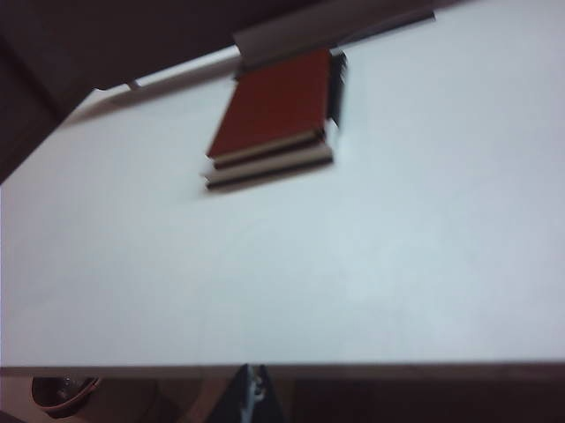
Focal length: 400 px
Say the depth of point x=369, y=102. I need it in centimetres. 52.9
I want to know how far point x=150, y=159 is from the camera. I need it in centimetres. 65.8
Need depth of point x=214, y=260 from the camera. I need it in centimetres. 41.9
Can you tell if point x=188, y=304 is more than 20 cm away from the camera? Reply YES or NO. YES
